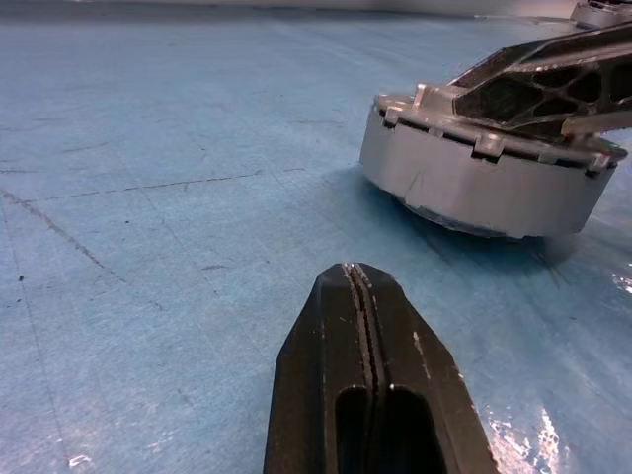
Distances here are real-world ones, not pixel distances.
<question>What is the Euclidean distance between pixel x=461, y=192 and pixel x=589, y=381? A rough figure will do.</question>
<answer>roughly 7cm</answer>
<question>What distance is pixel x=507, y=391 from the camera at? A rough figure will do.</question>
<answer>About 10cm from the camera.</answer>
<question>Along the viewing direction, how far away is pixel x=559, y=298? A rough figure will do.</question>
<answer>Looks like 14cm.</answer>
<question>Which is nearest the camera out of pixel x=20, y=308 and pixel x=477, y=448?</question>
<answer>Looks like pixel x=477, y=448.</answer>
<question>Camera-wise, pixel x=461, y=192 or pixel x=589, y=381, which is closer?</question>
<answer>That's pixel x=589, y=381.</answer>
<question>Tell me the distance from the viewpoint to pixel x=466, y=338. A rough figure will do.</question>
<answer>The depth is 12cm.</answer>
